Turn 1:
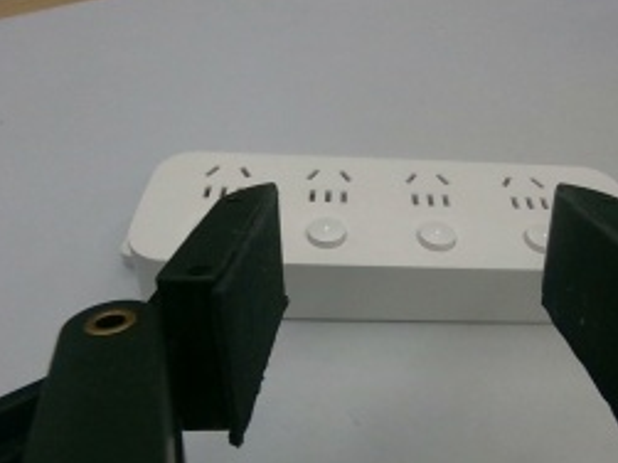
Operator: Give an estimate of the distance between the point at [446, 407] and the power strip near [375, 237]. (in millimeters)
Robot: 67
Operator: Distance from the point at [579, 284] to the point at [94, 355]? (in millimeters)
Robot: 79
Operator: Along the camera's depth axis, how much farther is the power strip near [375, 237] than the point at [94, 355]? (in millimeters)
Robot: 131
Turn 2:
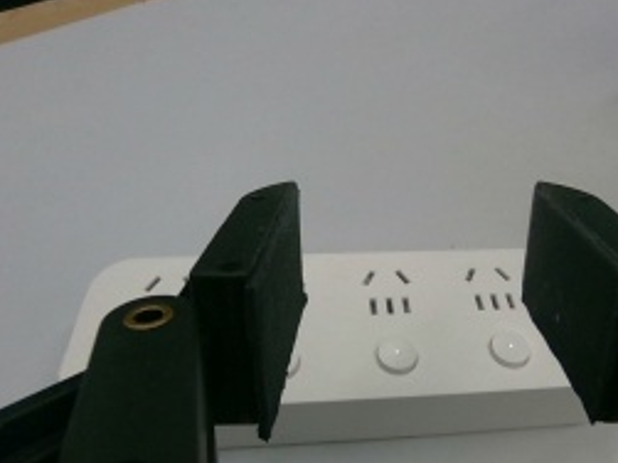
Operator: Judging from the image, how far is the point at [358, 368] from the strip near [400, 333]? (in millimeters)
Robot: 22
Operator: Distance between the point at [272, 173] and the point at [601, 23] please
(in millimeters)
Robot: 362
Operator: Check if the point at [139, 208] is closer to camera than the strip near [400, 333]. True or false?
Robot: False
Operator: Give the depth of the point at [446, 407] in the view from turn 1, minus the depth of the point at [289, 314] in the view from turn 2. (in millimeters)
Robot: 82
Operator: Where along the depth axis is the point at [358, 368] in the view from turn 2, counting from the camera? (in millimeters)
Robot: 187
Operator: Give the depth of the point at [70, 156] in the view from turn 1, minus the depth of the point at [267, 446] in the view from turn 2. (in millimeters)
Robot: 100
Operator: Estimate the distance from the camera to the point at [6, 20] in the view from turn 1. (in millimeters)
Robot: 443
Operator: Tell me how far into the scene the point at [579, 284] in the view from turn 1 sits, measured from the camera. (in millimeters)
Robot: 92
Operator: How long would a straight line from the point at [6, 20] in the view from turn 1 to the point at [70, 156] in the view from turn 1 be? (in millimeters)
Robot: 214
